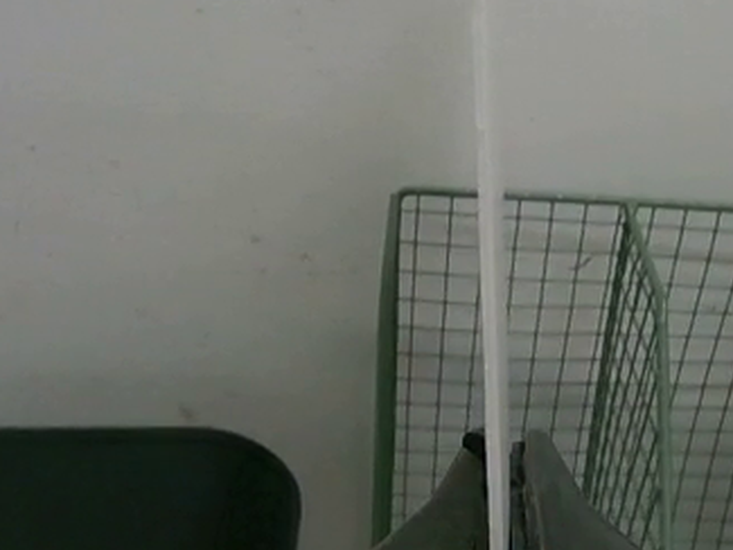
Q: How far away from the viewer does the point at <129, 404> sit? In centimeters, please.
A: The estimated depth of the point at <129, 404> from the camera is 39 centimeters.
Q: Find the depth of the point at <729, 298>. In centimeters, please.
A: The camera sees the point at <729, 298> at a depth of 35 centimeters.
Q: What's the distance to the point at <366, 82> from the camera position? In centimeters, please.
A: Relative to the camera, the point at <366, 82> sits at a depth of 32 centimeters.
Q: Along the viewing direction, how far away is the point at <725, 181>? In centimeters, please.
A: The camera sees the point at <725, 181> at a depth of 34 centimeters.
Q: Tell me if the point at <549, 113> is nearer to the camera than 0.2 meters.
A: No
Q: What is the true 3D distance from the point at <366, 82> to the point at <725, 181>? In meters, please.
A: Measured in 3D, the distance from the point at <366, 82> to the point at <725, 181> is 0.14 meters.
